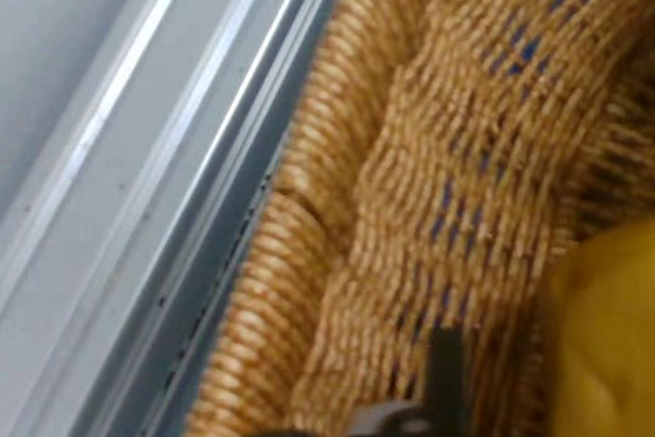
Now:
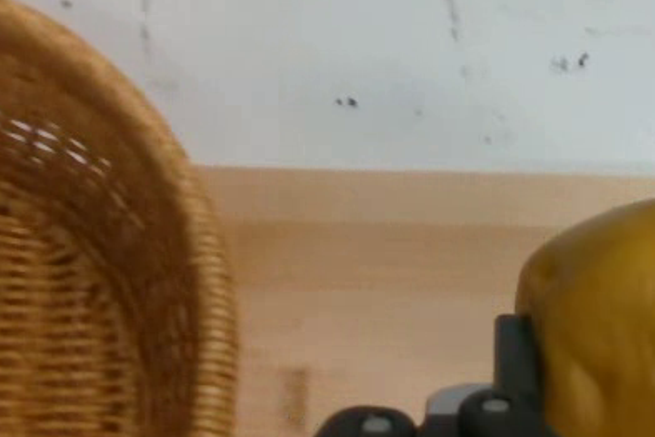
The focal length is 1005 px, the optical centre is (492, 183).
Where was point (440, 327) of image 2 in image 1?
out of view
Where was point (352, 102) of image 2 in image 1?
out of view
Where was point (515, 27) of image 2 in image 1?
out of view
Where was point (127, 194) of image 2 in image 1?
out of view
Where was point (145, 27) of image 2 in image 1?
out of view
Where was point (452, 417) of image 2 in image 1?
on the gripper
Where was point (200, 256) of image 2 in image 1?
out of view
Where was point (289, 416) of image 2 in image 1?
out of view
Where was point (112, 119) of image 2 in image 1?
out of view
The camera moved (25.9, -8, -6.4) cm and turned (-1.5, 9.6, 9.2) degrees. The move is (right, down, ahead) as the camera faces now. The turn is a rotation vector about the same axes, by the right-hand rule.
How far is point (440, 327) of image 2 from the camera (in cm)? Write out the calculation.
Match in image 1: out of view, so can't triangulate
Depth ≈ 33.0 cm
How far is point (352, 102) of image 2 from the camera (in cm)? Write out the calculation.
Match in image 1: out of view, so can't triangulate
Depth ≈ 37.8 cm
